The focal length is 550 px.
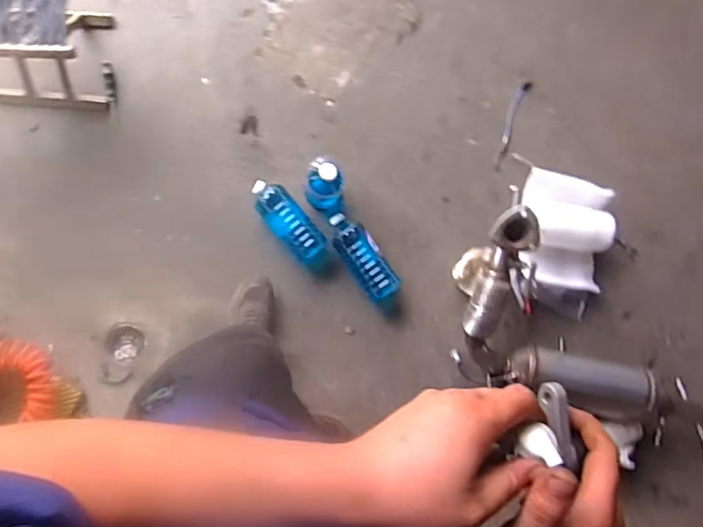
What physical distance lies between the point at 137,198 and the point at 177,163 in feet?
0.463

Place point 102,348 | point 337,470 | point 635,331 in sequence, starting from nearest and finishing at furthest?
point 337,470 → point 102,348 → point 635,331

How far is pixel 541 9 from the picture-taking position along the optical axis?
5.147 feet

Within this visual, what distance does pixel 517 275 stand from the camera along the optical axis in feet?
4.549

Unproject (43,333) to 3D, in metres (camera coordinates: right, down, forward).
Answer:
(-0.798, 0.180, 1.388)

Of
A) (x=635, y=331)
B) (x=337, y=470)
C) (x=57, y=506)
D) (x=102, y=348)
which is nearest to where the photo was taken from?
(x=57, y=506)

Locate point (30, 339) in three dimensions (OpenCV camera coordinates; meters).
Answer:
(-0.827, 0.196, 1.376)

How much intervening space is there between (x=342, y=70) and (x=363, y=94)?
8.6 centimetres

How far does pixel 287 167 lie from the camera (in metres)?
1.467

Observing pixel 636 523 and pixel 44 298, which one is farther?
pixel 636 523

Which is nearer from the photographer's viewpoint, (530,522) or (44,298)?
(530,522)

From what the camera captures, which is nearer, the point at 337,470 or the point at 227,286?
the point at 337,470

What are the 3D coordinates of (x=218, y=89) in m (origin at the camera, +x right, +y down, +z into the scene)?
(-0.351, -0.455, 1.450)

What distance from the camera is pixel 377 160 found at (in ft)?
4.807

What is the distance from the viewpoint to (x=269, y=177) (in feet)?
4.796

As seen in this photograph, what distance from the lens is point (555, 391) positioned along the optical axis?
0.422 meters

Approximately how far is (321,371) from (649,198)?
1.004 metres

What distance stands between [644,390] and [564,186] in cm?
55.1

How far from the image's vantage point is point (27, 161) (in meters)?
1.394

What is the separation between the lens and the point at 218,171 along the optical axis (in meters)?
1.450

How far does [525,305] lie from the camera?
1377mm

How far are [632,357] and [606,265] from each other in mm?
265

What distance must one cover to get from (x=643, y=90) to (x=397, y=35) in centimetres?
66.2
